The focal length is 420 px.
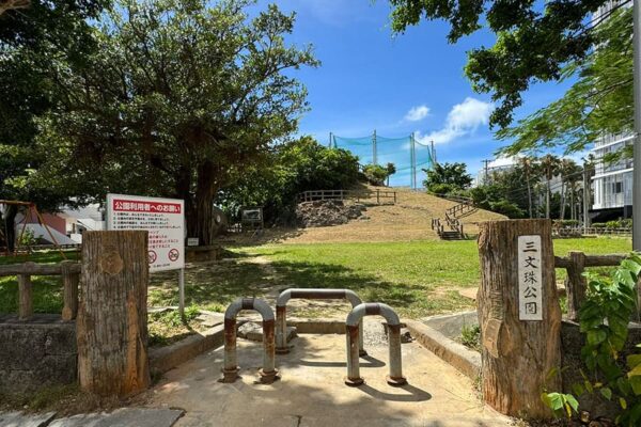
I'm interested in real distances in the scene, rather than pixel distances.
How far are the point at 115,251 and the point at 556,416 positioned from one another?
336cm

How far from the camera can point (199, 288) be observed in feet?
26.5

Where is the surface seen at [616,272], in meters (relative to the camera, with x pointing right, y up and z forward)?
(1.88, -0.38, 2.64)

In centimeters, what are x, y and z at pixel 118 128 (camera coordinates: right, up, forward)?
(-554, 232, 1138)

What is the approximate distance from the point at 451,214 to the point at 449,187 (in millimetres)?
15747

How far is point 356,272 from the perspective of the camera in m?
9.92

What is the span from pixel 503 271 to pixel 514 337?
459 millimetres

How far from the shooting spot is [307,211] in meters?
36.3

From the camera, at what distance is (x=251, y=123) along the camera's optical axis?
1171cm

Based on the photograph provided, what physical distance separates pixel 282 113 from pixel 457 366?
998 centimetres

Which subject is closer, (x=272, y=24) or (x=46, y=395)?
(x=46, y=395)

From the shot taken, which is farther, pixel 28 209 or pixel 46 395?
pixel 28 209

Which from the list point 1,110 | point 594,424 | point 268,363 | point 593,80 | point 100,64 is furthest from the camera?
point 100,64

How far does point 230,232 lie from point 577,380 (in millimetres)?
33323

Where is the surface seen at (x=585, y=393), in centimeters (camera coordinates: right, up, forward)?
(184, -125, 289)

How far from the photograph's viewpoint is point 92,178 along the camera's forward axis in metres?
14.1

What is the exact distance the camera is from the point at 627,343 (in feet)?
9.46

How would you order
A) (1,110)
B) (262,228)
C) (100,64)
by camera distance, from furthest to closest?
(262,228) > (100,64) > (1,110)

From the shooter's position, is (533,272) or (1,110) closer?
(533,272)

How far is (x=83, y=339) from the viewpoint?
320 centimetres

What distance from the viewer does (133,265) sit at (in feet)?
10.8

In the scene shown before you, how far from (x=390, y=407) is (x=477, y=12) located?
6.31 m

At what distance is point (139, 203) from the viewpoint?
179 inches
